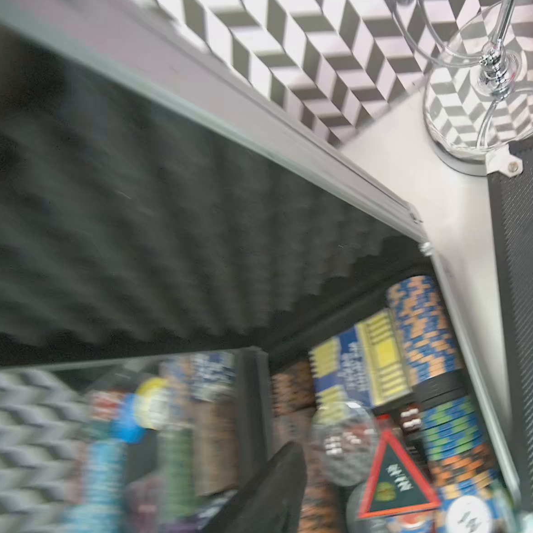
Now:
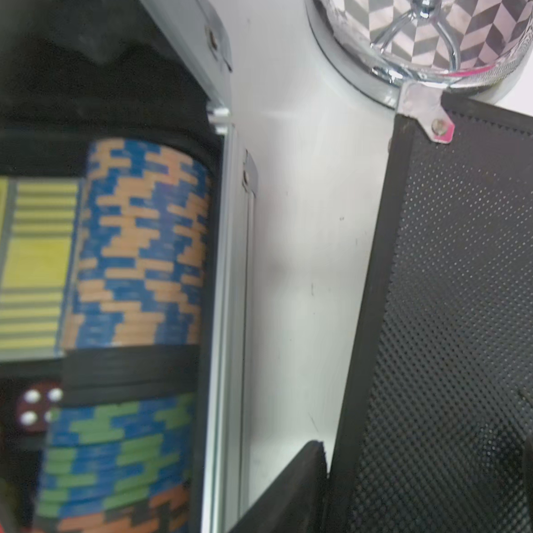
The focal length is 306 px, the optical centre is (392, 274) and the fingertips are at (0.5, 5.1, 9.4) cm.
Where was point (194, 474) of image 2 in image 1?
[486, 436]
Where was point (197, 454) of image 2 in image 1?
[483, 425]
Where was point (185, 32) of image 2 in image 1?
[401, 221]
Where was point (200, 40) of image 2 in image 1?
[408, 221]
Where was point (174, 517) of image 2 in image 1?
[488, 459]
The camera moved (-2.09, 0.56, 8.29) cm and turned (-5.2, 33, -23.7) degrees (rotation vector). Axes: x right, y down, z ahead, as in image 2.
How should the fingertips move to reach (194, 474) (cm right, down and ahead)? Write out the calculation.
Same point in image 1: (486, 436)
Lens distortion: small, but non-square pixels can throw off triangulation
Depth by eye ≈ 10.6 cm
Right of the camera ≈ -6.9 cm
Down from the camera ≈ 6.5 cm
From the fingertips = (right, down, depth) − fingertips = (-6.9, 6.5, 10.6) − (0.5, 5.1, 9.4) = (-7.4, 1.4, 1.2) cm
Between the fingers? no
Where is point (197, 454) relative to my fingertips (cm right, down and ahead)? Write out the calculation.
Same point in image 1: (483, 425)
Lens distortion: small, but non-square pixels can throw off triangulation
Depth by eye ≈ 10.7 cm
Right of the camera ≈ -6.9 cm
Down from the camera ≈ 5.9 cm
From the fingertips = (right, down, depth) − fingertips = (-6.9, 5.9, 10.7) − (0.5, 5.1, 9.4) = (-7.4, 0.8, 1.3) cm
Between the fingers? no
